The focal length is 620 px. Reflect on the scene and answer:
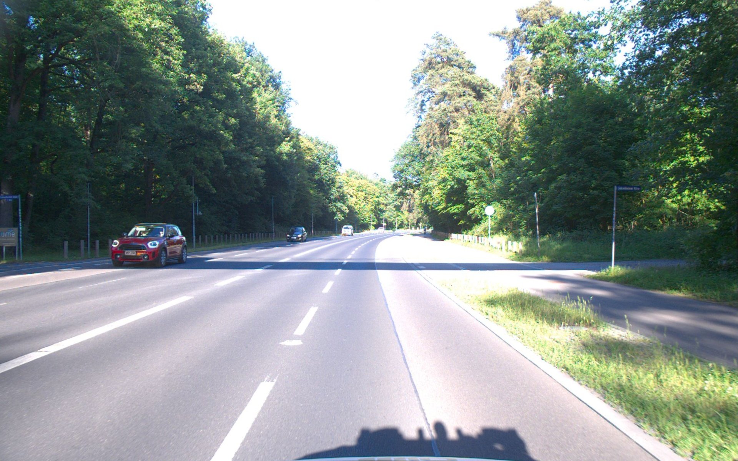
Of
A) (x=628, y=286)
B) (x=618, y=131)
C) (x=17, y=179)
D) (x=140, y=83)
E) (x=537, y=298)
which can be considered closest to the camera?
(x=537, y=298)

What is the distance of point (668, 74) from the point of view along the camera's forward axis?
58.6 ft

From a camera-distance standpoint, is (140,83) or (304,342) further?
(140,83)

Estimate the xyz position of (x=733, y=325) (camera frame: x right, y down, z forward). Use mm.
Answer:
(5630, 1486, 9755)

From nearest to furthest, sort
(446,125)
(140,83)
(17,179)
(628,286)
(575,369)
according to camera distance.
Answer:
(575,369)
(628,286)
(140,83)
(17,179)
(446,125)

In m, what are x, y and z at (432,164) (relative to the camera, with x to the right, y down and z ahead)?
(7.07, -7.23, 75.58)

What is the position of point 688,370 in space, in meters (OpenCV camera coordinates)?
(3.17, 1.38, 6.28)

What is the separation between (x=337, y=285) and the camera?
55.1 feet

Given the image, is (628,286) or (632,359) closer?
(632,359)

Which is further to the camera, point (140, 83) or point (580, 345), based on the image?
point (140, 83)

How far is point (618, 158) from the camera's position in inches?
1355

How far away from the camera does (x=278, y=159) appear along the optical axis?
214 feet

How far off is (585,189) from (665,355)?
3102 centimetres

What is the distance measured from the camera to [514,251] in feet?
112

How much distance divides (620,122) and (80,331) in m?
35.3

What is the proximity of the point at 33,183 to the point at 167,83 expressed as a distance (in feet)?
29.8

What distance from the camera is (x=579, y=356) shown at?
24.7 ft

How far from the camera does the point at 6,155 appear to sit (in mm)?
30390

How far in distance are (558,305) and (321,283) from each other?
287 inches

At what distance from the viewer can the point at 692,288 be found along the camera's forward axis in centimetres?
1484

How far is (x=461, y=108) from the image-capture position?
246 feet

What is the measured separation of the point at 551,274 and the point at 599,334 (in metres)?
13.0

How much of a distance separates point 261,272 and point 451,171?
150ft
